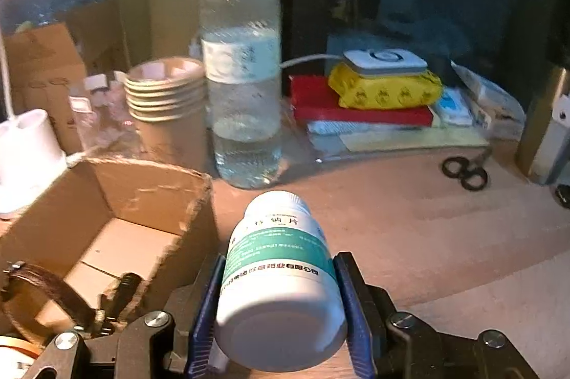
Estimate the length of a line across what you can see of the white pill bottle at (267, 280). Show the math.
True size ≈ 3.7 cm
Endpoints: (223, 273), (340, 292)
Size in the image = √((340 − 223)² + (292 − 273)²) = 119 px
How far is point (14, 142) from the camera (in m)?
0.251
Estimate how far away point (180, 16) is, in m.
0.363
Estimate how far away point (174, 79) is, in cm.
23.0
